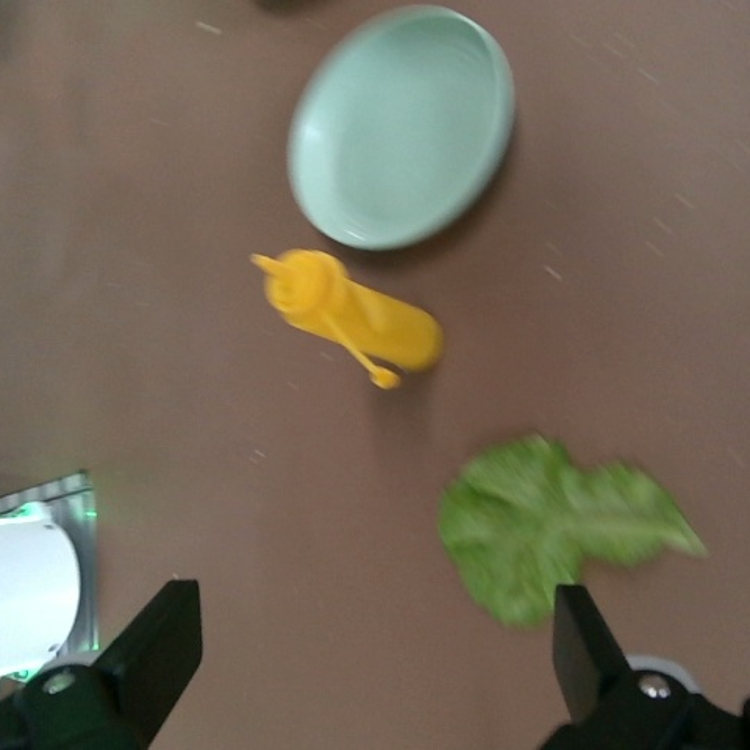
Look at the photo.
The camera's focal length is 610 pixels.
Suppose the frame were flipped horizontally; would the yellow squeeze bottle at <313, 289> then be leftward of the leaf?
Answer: No
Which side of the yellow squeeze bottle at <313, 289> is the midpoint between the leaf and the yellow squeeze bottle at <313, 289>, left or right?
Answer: Right
